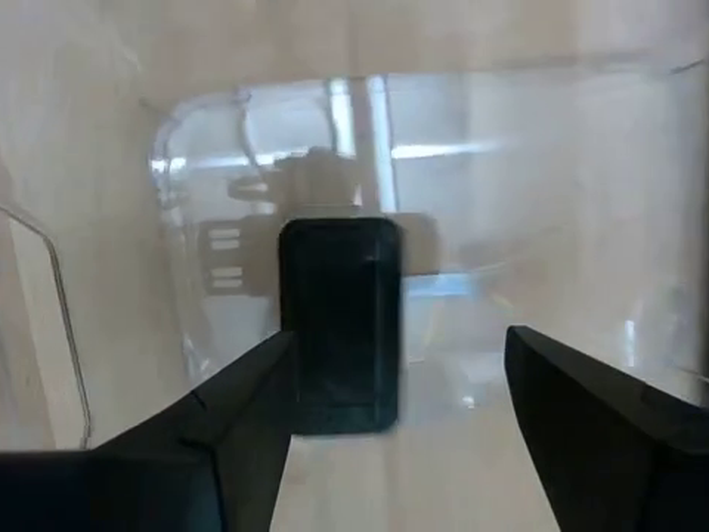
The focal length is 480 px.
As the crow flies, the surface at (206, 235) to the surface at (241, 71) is 7 cm.
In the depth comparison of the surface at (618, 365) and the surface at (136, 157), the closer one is the surface at (136, 157).
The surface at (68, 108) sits 18 cm from the camera.
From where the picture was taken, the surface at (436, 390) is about 22 cm away.
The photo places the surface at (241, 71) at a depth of 19 cm.
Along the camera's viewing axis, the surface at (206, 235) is 20 cm out.
